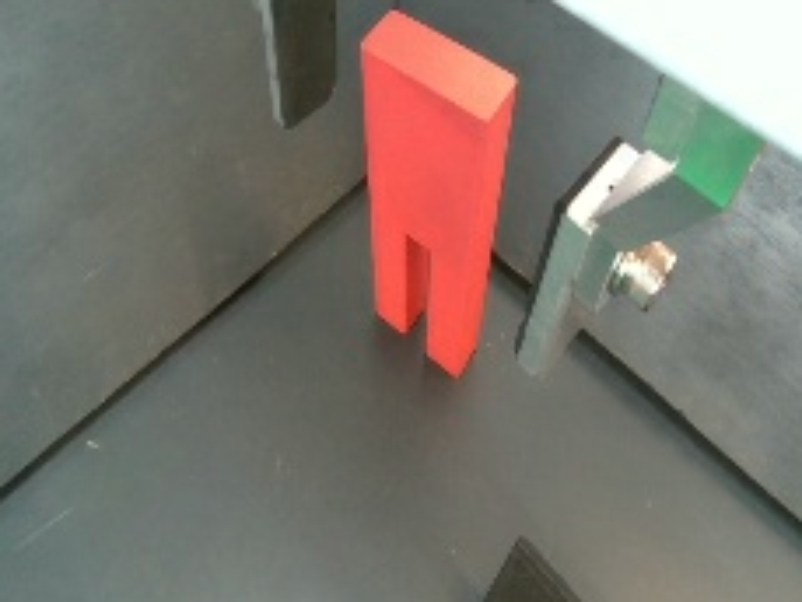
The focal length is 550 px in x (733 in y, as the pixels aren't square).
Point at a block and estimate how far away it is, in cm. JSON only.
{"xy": [439, 117], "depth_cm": 22.7}
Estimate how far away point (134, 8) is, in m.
0.317
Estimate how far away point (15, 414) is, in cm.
29.3
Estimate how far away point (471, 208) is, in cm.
24.4
